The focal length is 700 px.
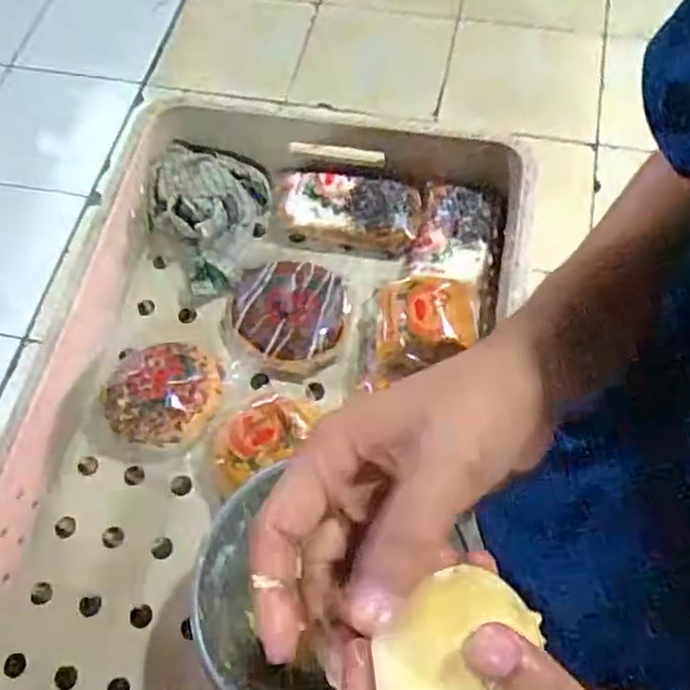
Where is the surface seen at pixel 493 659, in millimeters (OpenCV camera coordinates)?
(43, 90, 202)

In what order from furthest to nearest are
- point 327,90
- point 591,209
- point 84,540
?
point 327,90 > point 591,209 > point 84,540

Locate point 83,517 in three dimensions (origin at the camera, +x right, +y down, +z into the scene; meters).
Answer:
(-0.244, 0.160, 0.639)

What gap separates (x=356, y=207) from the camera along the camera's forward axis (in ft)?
2.417

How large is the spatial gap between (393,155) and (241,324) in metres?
0.243

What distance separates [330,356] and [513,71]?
5.166ft

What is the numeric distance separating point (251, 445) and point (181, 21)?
183.9 cm

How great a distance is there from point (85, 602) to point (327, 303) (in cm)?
35.0

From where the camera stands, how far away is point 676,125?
1.139 ft

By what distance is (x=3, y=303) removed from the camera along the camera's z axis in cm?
180.3

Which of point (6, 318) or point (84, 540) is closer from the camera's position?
point (84, 540)

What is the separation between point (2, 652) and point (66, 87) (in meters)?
1.886

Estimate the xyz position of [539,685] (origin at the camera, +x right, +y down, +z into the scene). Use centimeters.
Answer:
(5.5, 9.6, 19.9)

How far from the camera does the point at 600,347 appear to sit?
0.312 meters

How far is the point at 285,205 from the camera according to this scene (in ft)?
2.427

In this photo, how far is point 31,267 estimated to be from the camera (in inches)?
70.51

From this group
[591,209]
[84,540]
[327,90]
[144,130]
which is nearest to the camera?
[84,540]

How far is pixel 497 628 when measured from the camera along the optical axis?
0.670 ft

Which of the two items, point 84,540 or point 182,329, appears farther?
point 182,329

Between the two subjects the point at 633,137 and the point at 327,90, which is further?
the point at 327,90

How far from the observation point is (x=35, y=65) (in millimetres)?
1990

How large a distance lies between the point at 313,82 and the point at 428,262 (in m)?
1.398

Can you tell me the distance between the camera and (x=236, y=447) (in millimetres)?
613
